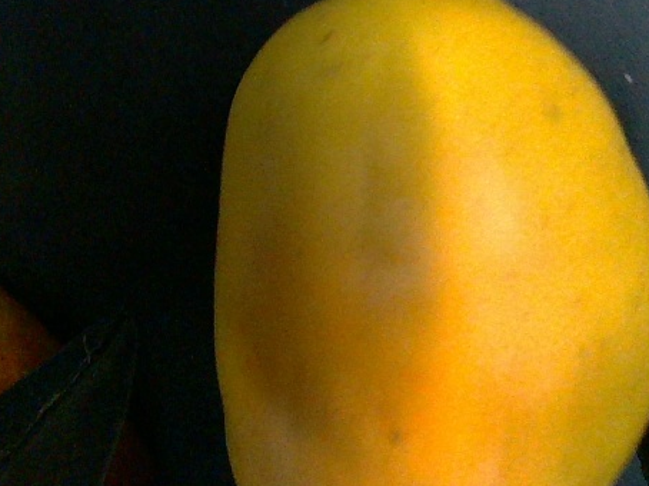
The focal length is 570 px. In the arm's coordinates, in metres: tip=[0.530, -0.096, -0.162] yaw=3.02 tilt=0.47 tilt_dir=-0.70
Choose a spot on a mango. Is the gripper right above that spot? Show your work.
Mango: at (436, 268)
Where the gripper would land: (366, 330)
Offset right in the picture ≈ 0.017 m
Offset up in the picture ≈ 0.025 m
Picture right, in the arm's axes = (cos(yaw), sin(yaw)) = (cos(3.02), sin(3.02)) = (-0.993, 0.121)
Picture up, in the arm's axes = (-sin(yaw), cos(yaw)) = (-0.121, -0.993)
Move = offset right × picture right + offset up × picture up = 0.017 × (-0.993, 0.121) + 0.025 × (-0.121, -0.993) = (-0.020, -0.023) m
Target = tip + move = (0.530, -0.096) + (-0.020, -0.023) = (0.510, -0.119) m
Length of the move = √((-0.020)² + (-0.023)²) = 0.030 m
Lined up (within 0.02 m)? 0.030 ≥ 0.02, so no
